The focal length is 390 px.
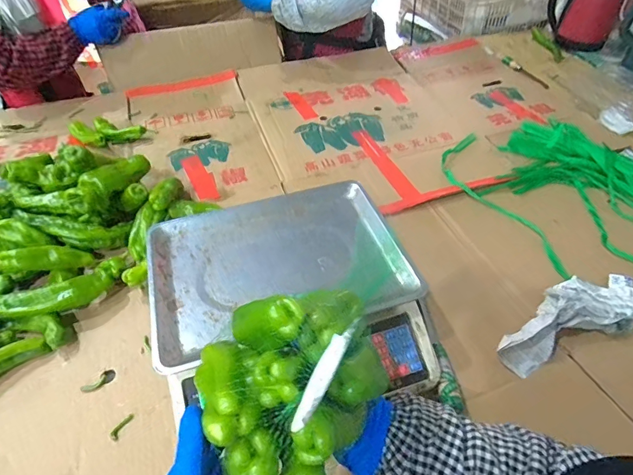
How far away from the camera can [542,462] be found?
1.069 feet

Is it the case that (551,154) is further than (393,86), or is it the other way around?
(393,86)

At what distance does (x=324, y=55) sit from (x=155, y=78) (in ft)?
1.675

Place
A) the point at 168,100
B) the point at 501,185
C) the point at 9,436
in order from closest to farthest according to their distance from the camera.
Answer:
the point at 9,436 < the point at 501,185 < the point at 168,100

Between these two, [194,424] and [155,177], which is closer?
[194,424]

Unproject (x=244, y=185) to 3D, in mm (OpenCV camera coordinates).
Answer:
(-148, -108, 806)

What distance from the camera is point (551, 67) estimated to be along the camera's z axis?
3.754 feet

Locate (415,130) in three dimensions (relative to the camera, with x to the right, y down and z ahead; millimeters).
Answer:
(238, -256, 937)

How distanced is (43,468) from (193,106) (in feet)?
2.708

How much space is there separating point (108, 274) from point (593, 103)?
1184 mm

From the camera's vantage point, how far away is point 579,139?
32.69 inches

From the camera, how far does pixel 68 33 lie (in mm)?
965

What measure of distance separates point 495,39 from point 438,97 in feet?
1.301

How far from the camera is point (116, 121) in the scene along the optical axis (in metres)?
1.002

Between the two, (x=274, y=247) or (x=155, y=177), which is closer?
(x=274, y=247)

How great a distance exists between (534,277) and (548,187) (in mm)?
261

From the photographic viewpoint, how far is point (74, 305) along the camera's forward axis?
0.588 metres

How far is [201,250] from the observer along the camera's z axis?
0.567 m

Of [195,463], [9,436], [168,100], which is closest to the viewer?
[195,463]

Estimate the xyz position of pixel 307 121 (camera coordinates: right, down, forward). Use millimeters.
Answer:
(-24, -292, 980)

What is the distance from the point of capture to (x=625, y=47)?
105.8cm

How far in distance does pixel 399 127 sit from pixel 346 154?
0.578 feet

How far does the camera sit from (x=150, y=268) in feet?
1.726
